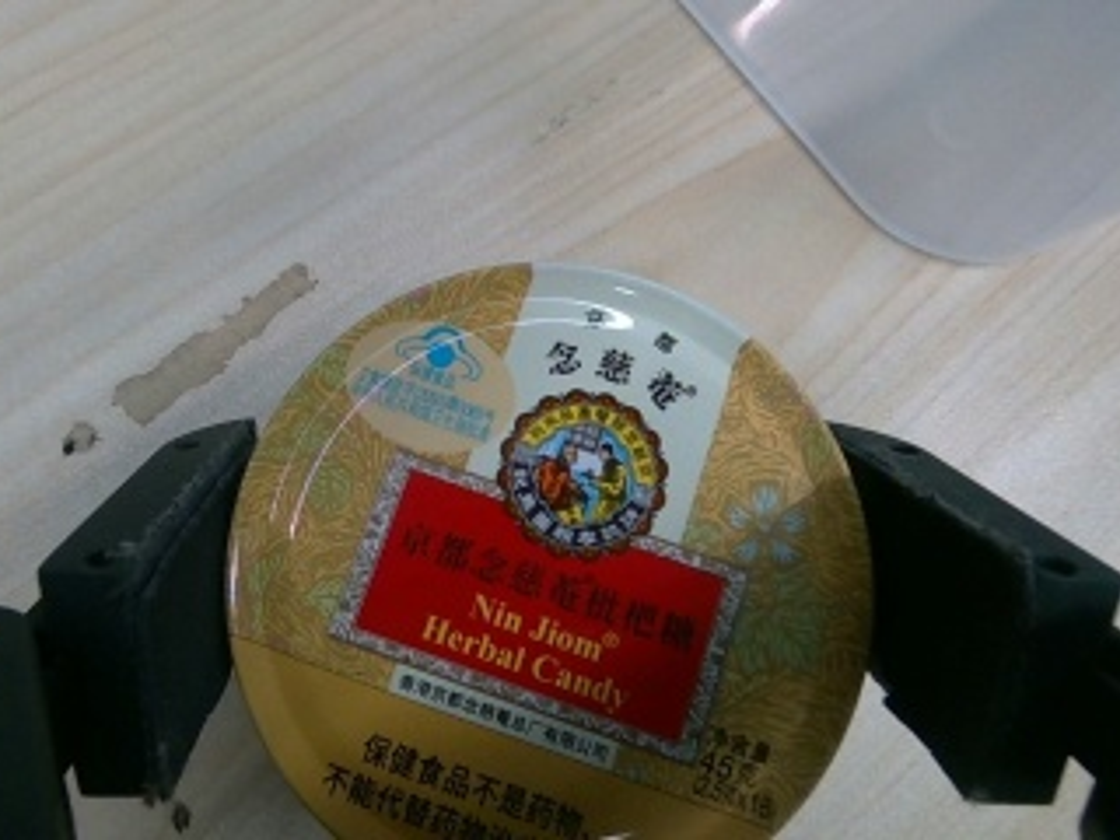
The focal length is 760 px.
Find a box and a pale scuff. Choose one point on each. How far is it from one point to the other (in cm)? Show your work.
Box: pixel (967, 106), depth ≈ 14.7 cm
Pale scuff: pixel (215, 348), depth ≈ 12.8 cm
Gap across the image ≈ 14.8 cm
Depth gap = 14.7 − 12.8 = 1.9 cm
Straight-line distance = √(gap across the image² + depth gap²) = √(14.8² + 1.9²) = 14.9 cm
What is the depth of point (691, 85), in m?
0.143
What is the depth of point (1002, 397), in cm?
13.6
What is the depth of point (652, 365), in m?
0.077
